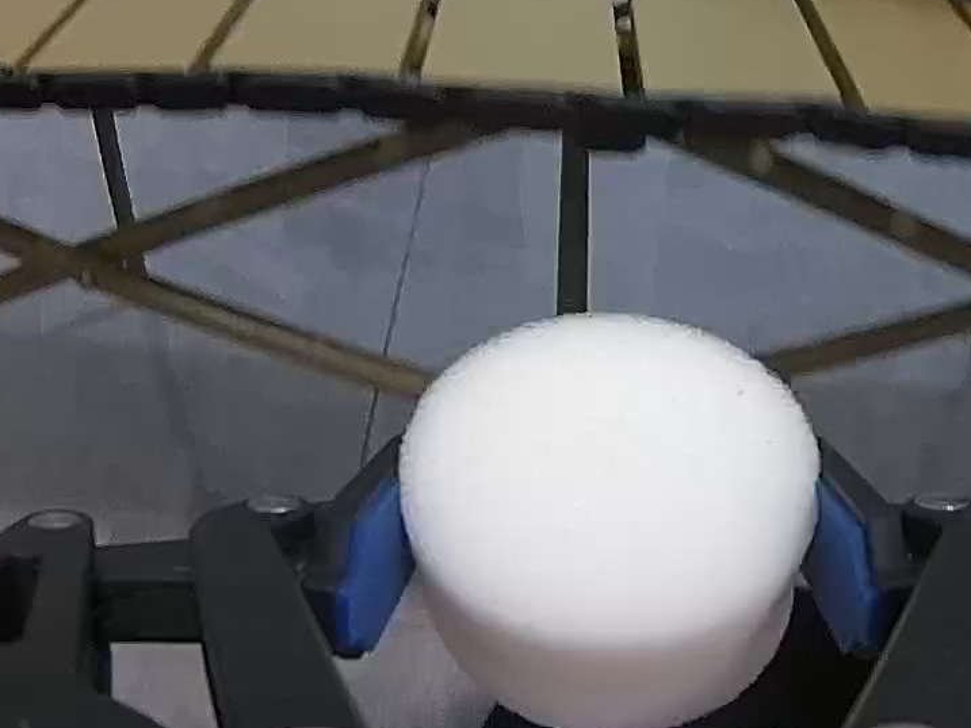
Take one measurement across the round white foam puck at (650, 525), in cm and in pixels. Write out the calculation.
Real size: about 4.8 cm
Endpoints: (405, 525), (814, 525)
Size in pixels = 814 - 405 = 409 px
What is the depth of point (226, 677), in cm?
6.9
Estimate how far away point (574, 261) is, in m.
0.461
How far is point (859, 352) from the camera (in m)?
0.405
